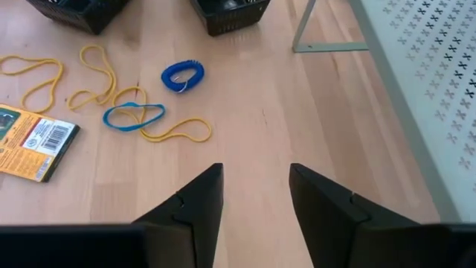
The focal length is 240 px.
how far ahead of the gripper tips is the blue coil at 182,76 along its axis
Something like 24.6 cm.
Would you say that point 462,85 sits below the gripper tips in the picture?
No.
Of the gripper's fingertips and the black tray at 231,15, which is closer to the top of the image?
The black tray at 231,15 is nearer the top of the image than the gripper's fingertips.
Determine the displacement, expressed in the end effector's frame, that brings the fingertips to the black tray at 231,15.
You'd move 1.9 cm to the left, 9.2 cm up and 28.4 cm forward.
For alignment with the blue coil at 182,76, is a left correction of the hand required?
Yes.
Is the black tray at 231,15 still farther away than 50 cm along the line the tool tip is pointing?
No.
